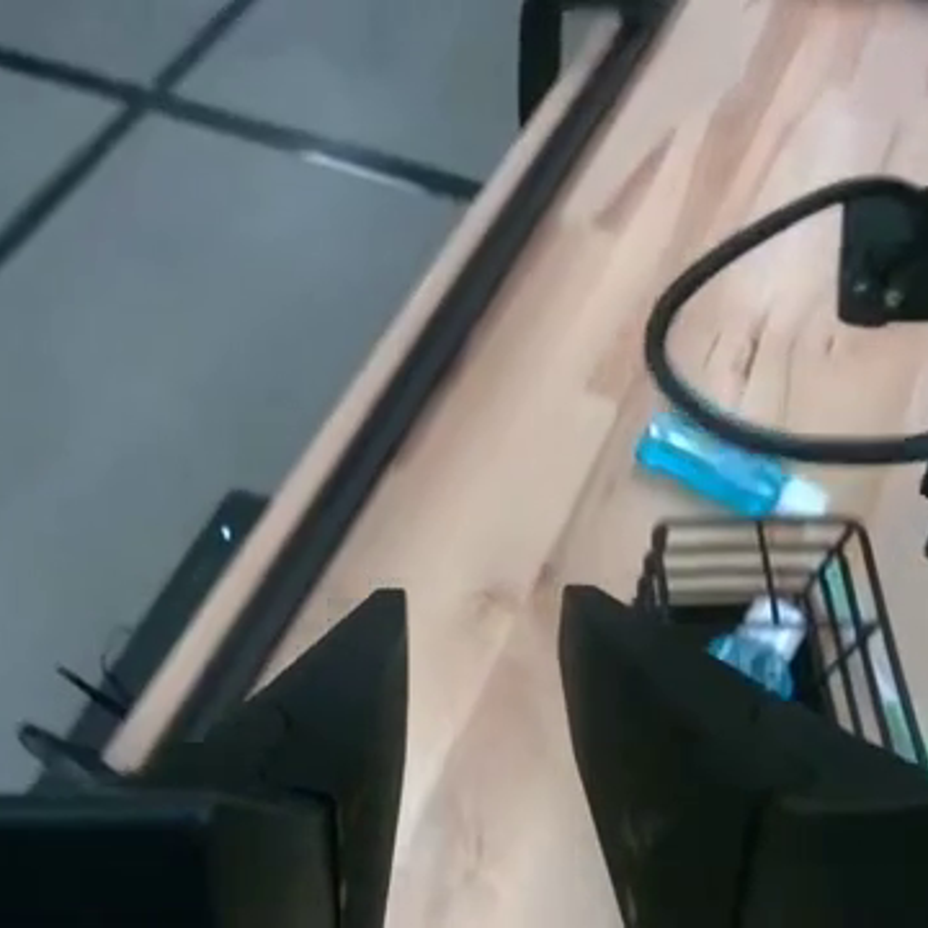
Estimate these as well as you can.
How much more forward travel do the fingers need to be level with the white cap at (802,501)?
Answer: 27.7 centimeters
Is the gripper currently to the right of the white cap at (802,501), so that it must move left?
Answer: no
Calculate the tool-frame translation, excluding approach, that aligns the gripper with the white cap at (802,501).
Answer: 17.6 centimeters to the right; 9.5 centimeters down
